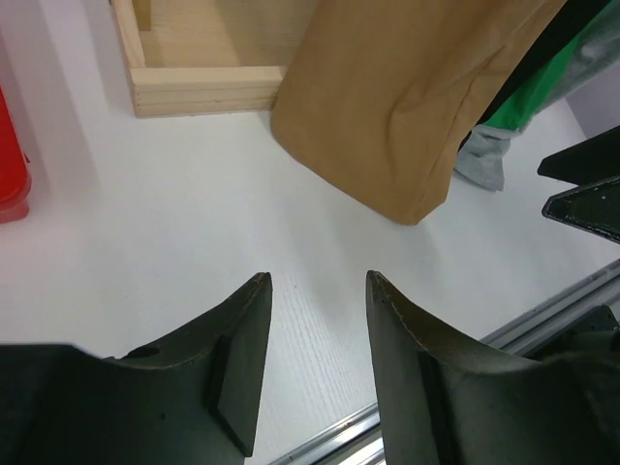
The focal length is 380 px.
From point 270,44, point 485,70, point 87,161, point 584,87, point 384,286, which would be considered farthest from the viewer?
point 584,87

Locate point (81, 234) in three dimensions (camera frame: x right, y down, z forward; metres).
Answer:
(-0.189, 0.001, 0.303)

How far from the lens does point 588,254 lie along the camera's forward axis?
53.1 centimetres

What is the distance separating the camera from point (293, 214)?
1.241 ft

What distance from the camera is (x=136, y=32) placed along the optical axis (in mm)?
315

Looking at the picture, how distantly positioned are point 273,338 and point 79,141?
9.44 inches

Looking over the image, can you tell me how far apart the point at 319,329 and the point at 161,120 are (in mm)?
247

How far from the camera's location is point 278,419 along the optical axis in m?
0.318

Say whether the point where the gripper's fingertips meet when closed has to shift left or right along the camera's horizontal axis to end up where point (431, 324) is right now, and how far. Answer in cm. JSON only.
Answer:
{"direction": "right", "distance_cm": 2.8}

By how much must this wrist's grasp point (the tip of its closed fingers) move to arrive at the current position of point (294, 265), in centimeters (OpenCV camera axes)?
(-2.0, 1.2, 21.4)

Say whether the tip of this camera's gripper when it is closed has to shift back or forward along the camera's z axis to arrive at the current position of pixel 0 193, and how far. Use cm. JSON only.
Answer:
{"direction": "forward", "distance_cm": 7.4}

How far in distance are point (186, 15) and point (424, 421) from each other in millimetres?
447

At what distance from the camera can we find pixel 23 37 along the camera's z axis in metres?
0.331

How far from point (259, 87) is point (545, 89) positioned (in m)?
0.381

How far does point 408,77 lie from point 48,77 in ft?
1.073

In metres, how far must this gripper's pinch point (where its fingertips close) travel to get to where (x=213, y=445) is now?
0.081

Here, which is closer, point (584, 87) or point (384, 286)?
point (384, 286)

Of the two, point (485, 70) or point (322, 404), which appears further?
point (485, 70)

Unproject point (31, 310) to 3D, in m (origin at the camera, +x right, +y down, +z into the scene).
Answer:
(-0.210, 0.057, 0.277)

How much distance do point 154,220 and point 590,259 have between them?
0.569 m

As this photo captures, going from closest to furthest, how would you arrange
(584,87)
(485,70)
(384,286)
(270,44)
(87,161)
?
(384,286), (87,161), (485,70), (270,44), (584,87)

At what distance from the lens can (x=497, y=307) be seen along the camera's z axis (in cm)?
44.1

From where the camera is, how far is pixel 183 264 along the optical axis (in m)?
0.326

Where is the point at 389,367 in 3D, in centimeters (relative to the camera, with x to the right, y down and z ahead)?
(2.0, 3.5, 9.9)

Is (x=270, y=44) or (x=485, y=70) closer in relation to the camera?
(x=485, y=70)

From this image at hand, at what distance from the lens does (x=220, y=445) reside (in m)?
0.079

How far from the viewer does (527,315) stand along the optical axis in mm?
455
